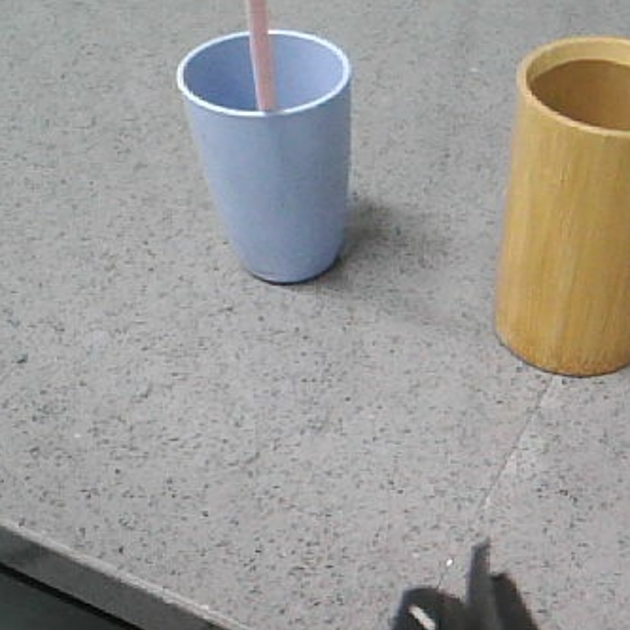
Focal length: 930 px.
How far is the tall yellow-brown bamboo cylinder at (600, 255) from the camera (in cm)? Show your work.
Actual size ≈ 14.8 cm
Endpoints: (589, 374), (621, 41)
Size in pixels = √((621 - 589)² + (374 - 41)²) = 335 px
Depth = focal length × actual size / size in pixels = 930 × 14.8 / 335 = 41.1 cm
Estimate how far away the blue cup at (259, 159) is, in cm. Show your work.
Actual size ≈ 7.2 cm
Endpoints: (204, 175), (349, 133)
Size in pixels = √((349 - 204)² + (175 - 133)²) = 151 px
Depth = focal length × actual size / size in pixels = 930 × 7.2 / 151 = 44.3 cm
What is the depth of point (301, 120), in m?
0.410
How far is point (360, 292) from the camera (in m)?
0.487
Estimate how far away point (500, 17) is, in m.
0.709
